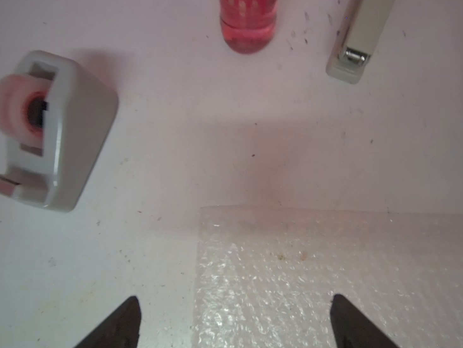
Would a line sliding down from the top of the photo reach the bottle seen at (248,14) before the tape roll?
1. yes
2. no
1
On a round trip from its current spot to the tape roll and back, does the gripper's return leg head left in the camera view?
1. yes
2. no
2
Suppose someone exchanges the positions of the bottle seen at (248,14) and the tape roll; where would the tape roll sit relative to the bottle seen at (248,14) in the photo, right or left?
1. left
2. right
2
